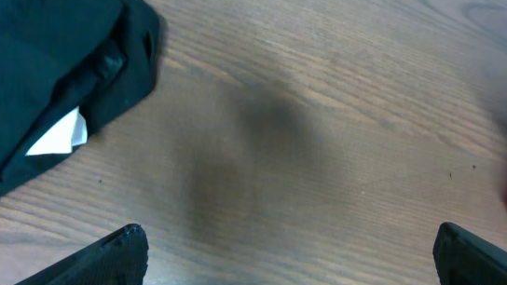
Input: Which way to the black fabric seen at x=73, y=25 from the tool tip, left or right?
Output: From what I can see, left.
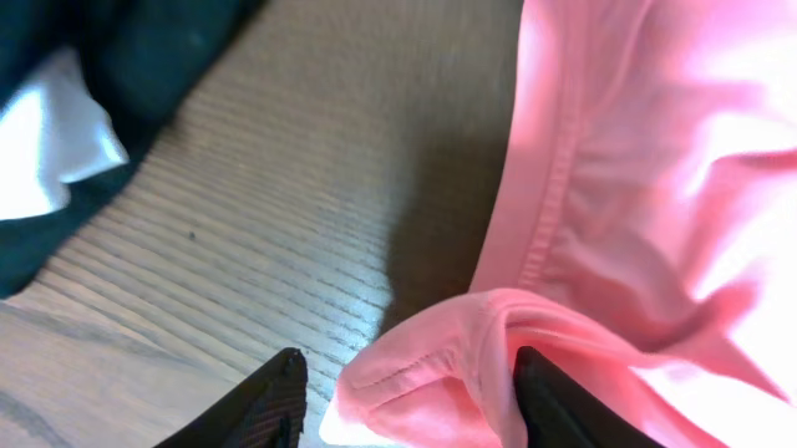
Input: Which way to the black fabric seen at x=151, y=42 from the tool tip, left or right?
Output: From what I can see, left.
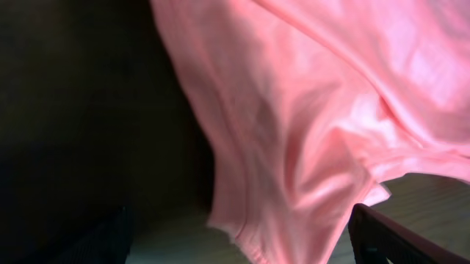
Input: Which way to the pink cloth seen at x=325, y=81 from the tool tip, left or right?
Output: From what I can see, right.
